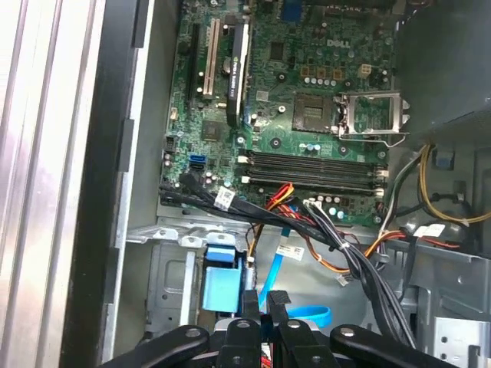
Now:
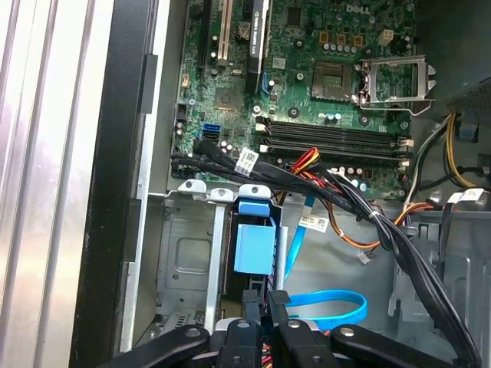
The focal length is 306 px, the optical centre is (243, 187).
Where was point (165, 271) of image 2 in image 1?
[155, 291]
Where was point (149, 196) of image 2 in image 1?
[127, 243]
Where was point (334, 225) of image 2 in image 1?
[311, 250]
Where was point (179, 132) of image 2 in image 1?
[167, 163]
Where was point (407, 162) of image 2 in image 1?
[382, 193]
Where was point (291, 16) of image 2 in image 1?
[275, 50]
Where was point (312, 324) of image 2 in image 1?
on the gripper
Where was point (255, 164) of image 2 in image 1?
[233, 201]
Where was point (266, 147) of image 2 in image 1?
[248, 178]
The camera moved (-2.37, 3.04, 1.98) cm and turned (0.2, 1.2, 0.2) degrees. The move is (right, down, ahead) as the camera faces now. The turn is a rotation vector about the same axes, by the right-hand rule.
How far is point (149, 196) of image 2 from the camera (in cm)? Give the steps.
In image 1: (127, 243)
Lens distortion: small
With the camera's turn undone = (127, 243) rotated by (-0.2, -1.2, -0.2) degrees = (120, 245)
Disparity in y = 245 - 196 = 49 px
Pixels from centre = 245 - 187 = 58 px
Depth = (focal length * move down - pixels from centre * move ahead) / disparity = (306 * 3.04 - 58 * 1.98) / 49 = (930.24 - 114.84) / 49 = 815.4 / 49 = 16.6 cm
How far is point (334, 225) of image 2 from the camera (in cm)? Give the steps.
In image 1: (311, 250)
Lens distortion: small
With the camera's turn undone = (311, 250) rotated by (-0.2, -1.2, -0.2) degrees = (305, 251)
Disparity in x = 305 - 334 = -29 px
Pixels from centre = 305 - 243 = 62 px
Depth = (focal length * move right - pixels from centre * move ahead) / disparity = (306 * (-2.37) - 62 * 1.98) / (-29) = (-725.22 - 122.76) / (-29) = -847.98 / (-29) = 29.2 cm
